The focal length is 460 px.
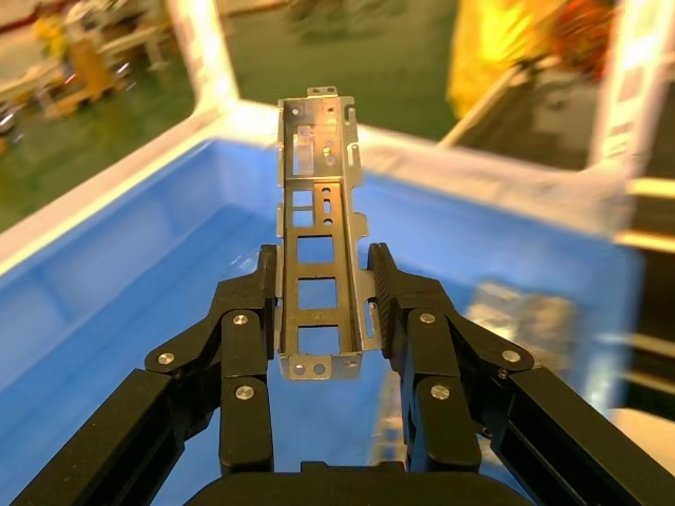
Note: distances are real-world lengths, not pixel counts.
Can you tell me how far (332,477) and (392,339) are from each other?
0.07 metres

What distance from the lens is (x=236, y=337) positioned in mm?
111

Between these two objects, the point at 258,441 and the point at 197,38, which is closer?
the point at 258,441

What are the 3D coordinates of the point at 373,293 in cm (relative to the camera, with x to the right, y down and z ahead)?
(1.2, 1.3, 15.4)

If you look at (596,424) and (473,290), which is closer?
(596,424)

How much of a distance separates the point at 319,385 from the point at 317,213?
171 mm

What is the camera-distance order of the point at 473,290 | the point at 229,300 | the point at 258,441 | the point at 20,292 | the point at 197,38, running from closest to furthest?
the point at 258,441
the point at 229,300
the point at 20,292
the point at 473,290
the point at 197,38

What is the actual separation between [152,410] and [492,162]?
0.48m

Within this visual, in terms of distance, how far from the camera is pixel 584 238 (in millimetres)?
315

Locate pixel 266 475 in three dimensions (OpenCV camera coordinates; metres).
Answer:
(-0.011, 0.034, 0.069)

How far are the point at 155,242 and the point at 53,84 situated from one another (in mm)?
4206

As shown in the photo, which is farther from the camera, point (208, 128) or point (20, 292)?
point (208, 128)

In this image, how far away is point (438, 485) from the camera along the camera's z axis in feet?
0.23

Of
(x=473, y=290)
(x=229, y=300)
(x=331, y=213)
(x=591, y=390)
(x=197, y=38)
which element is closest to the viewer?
(x=229, y=300)

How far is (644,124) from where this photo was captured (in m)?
0.40

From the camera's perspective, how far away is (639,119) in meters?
0.40

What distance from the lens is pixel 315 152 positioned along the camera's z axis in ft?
0.63

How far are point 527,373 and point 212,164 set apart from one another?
381 millimetres

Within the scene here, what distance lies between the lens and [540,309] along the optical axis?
1.102 ft

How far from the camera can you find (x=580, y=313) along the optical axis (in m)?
0.33

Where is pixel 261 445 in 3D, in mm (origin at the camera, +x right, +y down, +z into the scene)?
(-14, 34, 80)

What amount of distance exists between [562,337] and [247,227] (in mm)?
277

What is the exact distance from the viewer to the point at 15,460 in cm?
26.8
